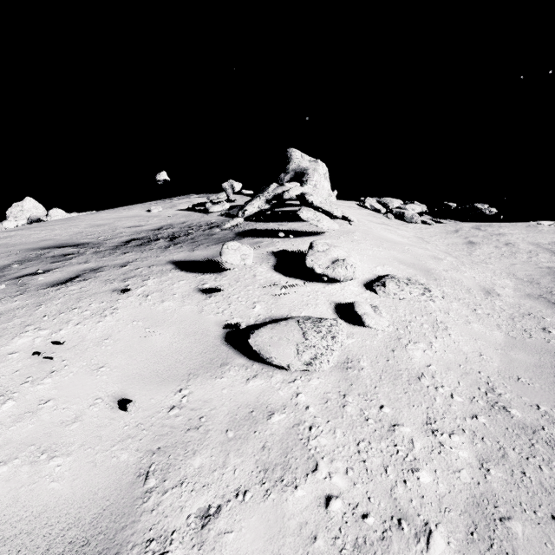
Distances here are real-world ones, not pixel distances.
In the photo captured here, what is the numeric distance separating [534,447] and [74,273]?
6.04 meters

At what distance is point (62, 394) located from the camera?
7.46ft

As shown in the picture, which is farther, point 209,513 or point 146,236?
point 146,236

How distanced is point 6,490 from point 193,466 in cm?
103

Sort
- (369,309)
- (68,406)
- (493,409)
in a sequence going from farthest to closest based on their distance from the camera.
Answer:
(369,309)
(493,409)
(68,406)

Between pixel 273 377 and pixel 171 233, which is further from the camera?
pixel 171 233

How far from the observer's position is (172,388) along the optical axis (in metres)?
2.41

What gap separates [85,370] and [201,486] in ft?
5.29

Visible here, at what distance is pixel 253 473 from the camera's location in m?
1.77

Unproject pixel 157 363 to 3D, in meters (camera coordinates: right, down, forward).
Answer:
(-1.16, 0.83, 2.67)

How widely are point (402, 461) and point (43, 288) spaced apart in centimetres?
487

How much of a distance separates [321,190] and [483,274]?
28.2 feet

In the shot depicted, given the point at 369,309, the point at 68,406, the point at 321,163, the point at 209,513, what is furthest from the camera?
the point at 321,163

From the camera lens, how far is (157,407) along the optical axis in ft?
7.27

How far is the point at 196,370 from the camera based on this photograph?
2.63m

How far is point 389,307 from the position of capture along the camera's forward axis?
3.84 meters

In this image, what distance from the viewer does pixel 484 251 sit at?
8766 mm

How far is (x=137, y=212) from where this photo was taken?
1192 centimetres

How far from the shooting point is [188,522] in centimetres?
150

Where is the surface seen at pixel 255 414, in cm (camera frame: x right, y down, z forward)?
(-18, 109, 221)

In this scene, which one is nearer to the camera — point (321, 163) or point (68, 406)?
point (68, 406)

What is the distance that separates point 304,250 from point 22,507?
4679 mm

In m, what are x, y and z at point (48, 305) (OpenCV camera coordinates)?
(-2.81, 0.35, 3.41)
